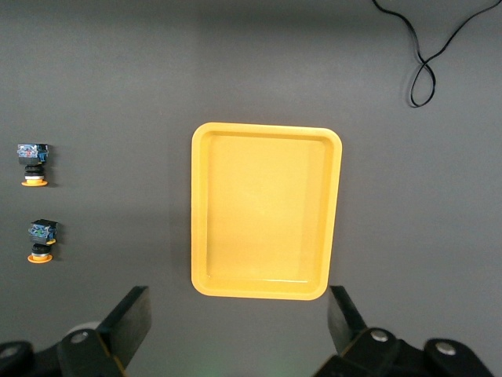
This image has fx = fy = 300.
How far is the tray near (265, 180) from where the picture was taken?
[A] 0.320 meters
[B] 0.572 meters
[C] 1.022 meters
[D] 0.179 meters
B
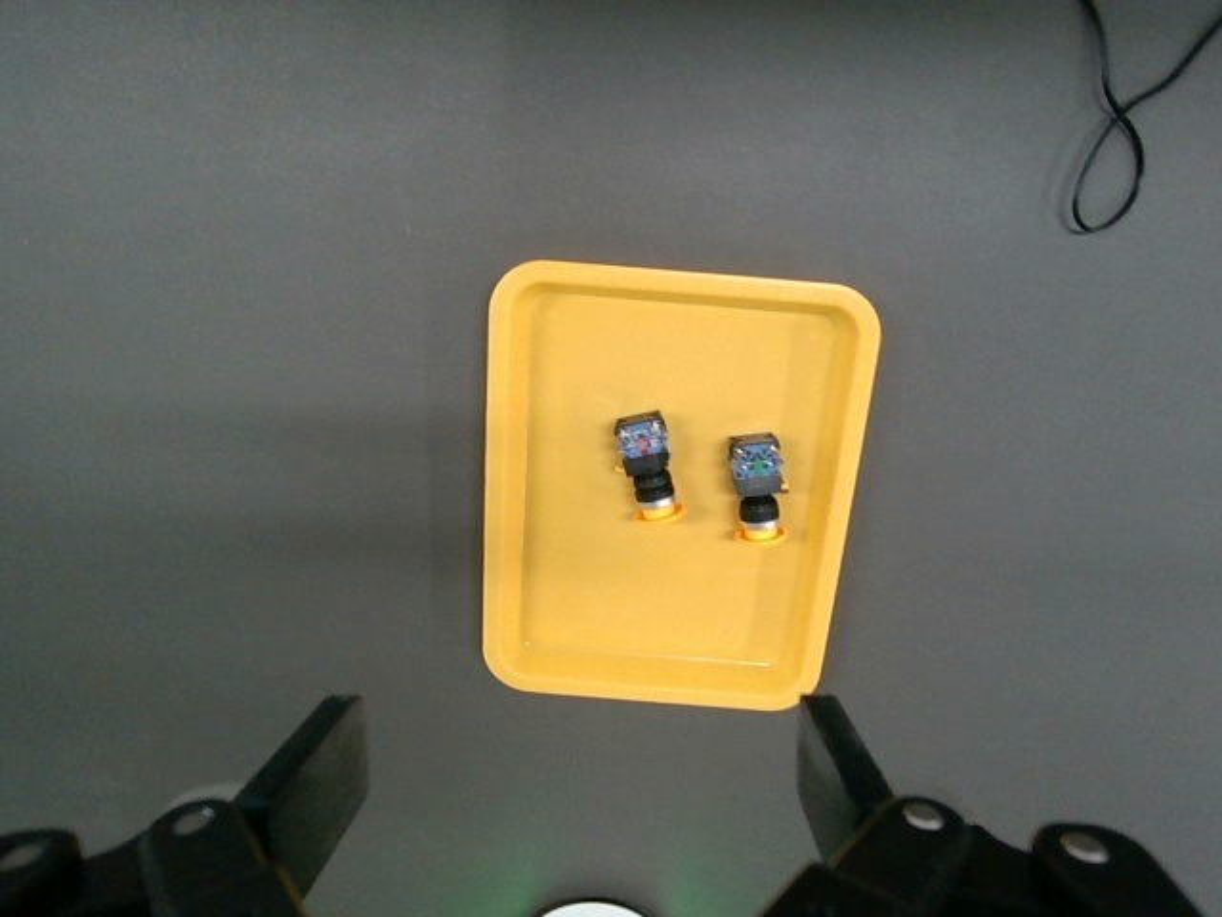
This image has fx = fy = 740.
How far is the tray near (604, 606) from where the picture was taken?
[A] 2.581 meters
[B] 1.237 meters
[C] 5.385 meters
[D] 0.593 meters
D
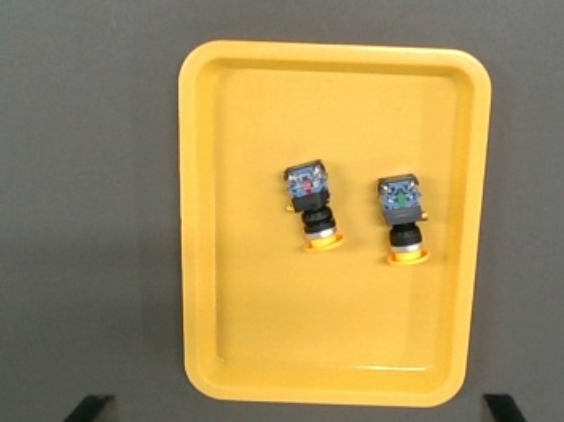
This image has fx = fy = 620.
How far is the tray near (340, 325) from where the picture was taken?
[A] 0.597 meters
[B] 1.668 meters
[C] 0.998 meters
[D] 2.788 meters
A
